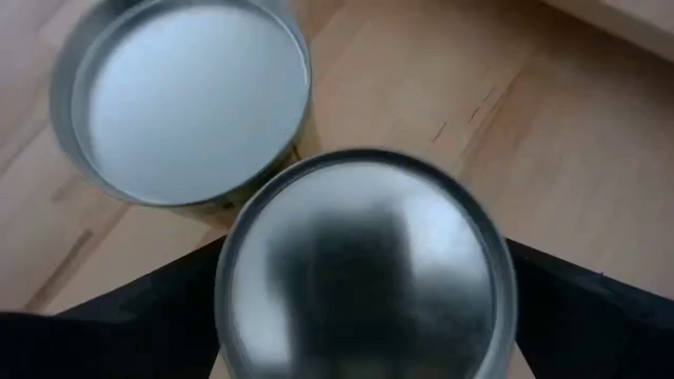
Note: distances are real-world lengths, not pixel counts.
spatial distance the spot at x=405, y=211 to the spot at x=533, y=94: 156mm
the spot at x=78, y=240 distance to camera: 170mm
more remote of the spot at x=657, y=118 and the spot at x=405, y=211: the spot at x=657, y=118
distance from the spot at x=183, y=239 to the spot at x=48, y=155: 88mm
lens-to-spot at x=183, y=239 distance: 171mm
